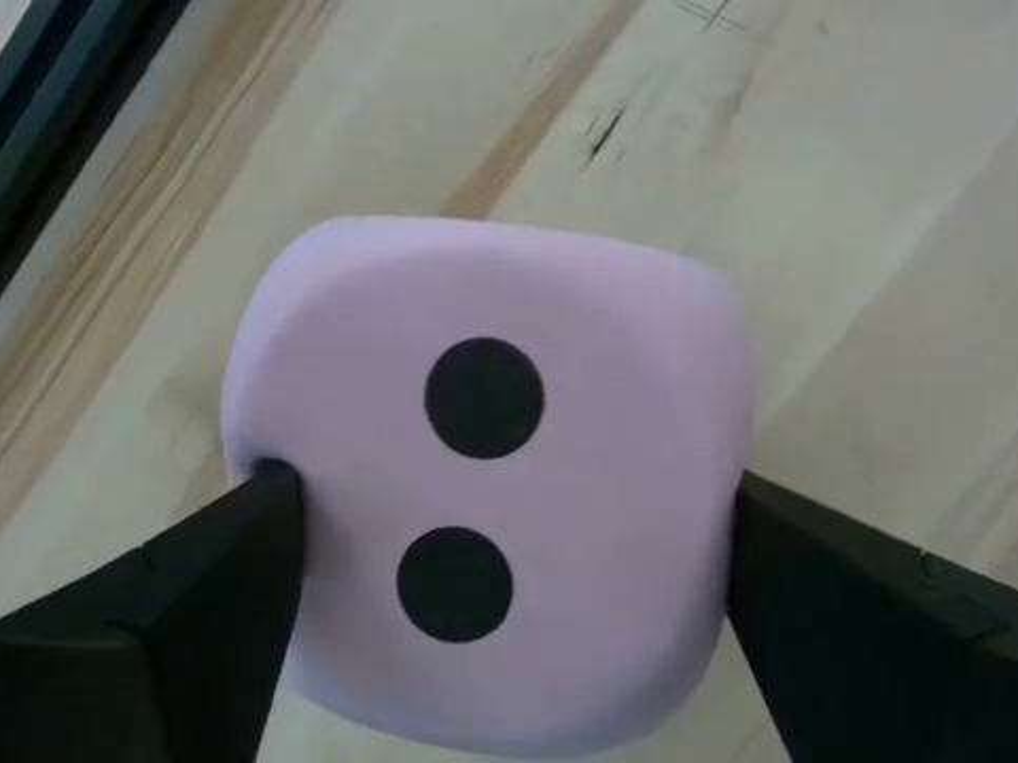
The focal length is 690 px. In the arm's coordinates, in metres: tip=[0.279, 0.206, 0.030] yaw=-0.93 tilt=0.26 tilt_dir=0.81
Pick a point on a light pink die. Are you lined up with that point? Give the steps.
Light pink die: at (482, 509)
Spot straight below the gripper: (507, 506)
Error right in the picture ≈ -0.004 m
Error up in the picture ≈ 0.004 m
Picture right, in the arm's axes = (cos(yaw), sin(yaw)) = (cos(-0.93), sin(-0.93)) = (0.598, -0.802)
Picture up, in the arm's axes = (-sin(yaw), cos(yaw)) = (0.802, 0.598)
Move = error right × picture right + error up × picture up = -0.004 × (0.598, -0.802) + 0.004 × (0.802, 0.598) = (0.001, 0.006) m
New position = tip + move = (0.279, 0.206) + (0.001, 0.006) = (0.280, 0.212) m
Distance to move = √(0.001² + 0.006²) = 0.006 m
Lined up (within 0.02 m)? 0.006 < 0.02, so yes
